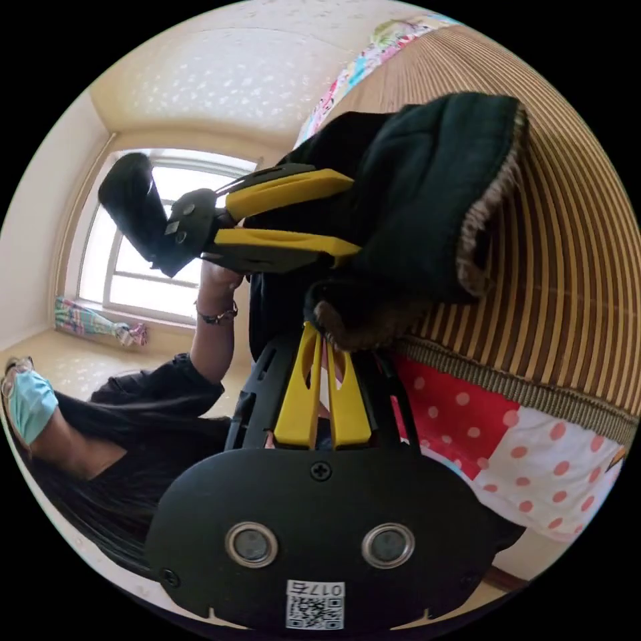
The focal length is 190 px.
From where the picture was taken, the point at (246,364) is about 6 ft away.
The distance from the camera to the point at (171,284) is 5 ft.
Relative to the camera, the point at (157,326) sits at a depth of 4 ft.
